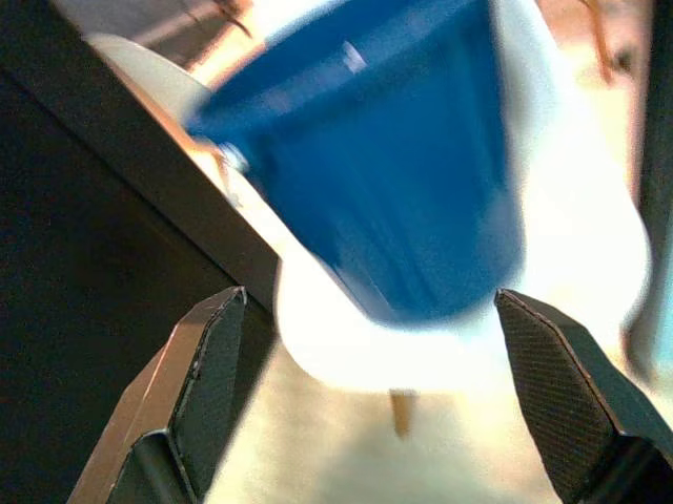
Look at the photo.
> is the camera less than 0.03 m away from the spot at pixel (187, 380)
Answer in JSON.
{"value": false}
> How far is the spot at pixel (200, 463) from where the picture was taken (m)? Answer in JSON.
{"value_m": 0.08}
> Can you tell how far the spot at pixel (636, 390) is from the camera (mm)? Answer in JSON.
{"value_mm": 77}
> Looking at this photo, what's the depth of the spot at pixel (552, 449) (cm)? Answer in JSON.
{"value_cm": 8}
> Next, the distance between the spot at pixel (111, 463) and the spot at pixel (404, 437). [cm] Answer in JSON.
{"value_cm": 85}
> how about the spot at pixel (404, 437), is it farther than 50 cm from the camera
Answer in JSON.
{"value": true}
